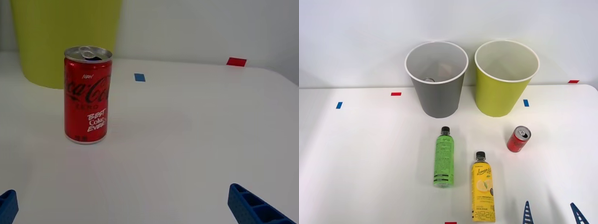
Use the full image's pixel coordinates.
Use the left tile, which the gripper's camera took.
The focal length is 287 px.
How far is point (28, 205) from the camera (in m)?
0.253
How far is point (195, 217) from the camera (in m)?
0.259
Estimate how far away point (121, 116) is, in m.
0.407
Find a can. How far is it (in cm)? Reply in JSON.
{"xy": [87, 94], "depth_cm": 30.3}
